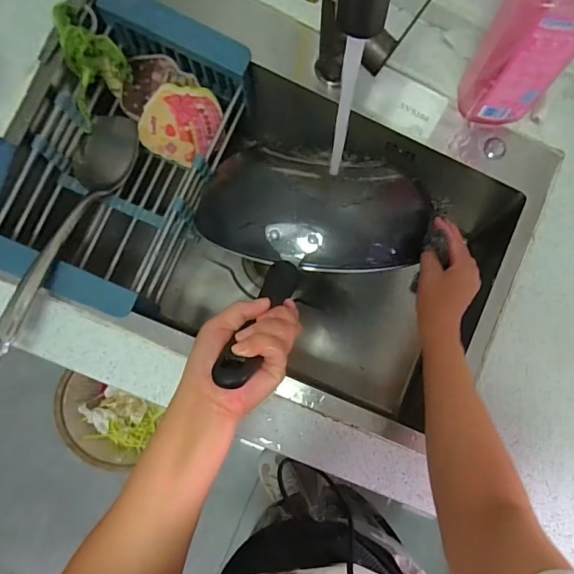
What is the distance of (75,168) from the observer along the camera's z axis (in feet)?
2.224

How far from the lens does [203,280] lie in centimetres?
82.1

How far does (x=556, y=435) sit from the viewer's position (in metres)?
0.504

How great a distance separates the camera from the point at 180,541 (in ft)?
1.042

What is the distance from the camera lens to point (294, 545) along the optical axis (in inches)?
17.66

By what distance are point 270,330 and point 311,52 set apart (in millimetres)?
427

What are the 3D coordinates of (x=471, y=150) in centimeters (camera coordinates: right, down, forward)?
(24.9, -17.5, 58.7)

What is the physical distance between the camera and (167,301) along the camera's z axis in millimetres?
898

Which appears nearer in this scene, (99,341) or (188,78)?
(99,341)

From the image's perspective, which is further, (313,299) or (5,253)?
(313,299)

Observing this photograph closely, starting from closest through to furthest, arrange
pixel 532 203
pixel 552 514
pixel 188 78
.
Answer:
pixel 552 514 < pixel 532 203 < pixel 188 78

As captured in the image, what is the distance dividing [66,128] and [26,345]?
0.949ft

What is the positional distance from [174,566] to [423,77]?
0.643 m

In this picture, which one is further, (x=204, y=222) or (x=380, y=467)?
(x=204, y=222)

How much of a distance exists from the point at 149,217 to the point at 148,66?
0.637ft

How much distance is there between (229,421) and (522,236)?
0.455 metres

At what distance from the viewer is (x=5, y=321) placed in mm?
510

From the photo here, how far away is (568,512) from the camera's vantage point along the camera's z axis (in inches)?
18.74

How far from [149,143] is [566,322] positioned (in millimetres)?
608

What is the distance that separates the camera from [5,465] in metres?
1.346

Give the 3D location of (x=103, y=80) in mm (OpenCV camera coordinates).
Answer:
(-233, -261, 676)

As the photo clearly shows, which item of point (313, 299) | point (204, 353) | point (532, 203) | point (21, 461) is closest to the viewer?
point (204, 353)

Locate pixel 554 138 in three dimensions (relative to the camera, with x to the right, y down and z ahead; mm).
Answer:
(369, -198, 594)
